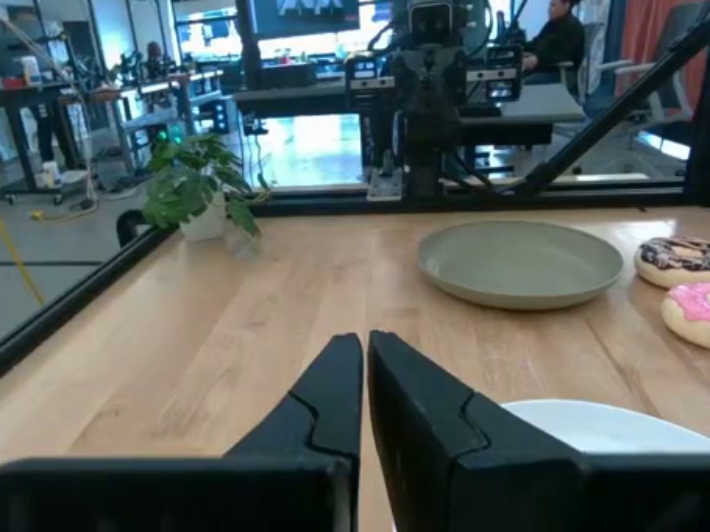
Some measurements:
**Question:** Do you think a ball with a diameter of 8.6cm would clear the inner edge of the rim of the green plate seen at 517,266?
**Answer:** yes

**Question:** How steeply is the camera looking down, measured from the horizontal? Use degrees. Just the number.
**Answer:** 24

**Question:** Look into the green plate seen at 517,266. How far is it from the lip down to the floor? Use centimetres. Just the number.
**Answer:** 2.3

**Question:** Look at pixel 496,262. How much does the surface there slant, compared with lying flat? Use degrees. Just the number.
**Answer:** 6

